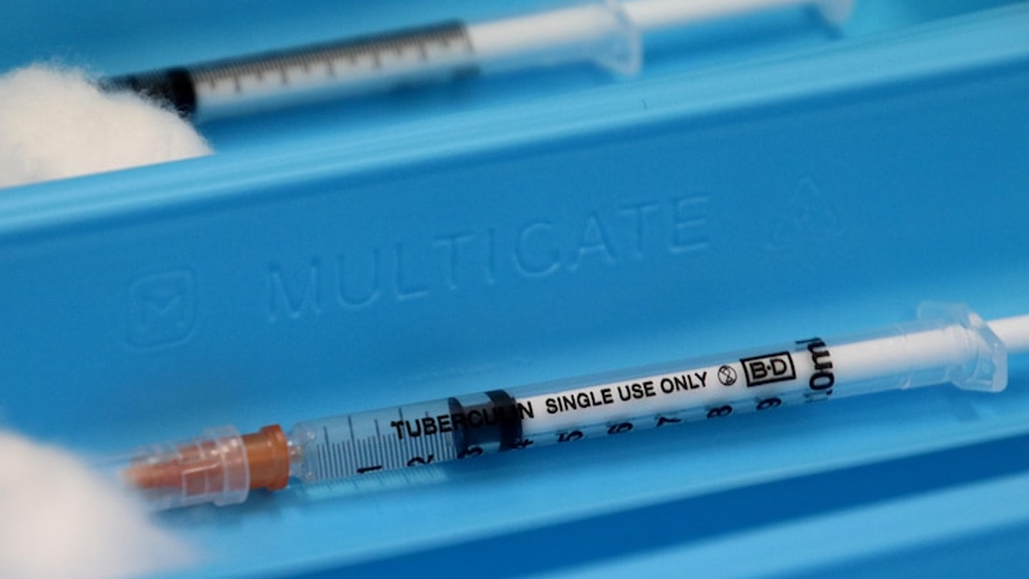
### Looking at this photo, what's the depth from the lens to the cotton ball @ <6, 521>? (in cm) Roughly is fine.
Around 25 centimeters.

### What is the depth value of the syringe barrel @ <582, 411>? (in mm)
Roughly 273 millimeters from the viewpoint.

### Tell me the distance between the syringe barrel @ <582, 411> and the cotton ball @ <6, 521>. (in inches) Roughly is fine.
They're about 3 inches apart.

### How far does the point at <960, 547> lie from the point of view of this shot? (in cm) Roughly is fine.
The point at <960, 547> sits about 25 centimeters away.

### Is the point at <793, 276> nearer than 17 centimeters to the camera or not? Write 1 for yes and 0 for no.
0

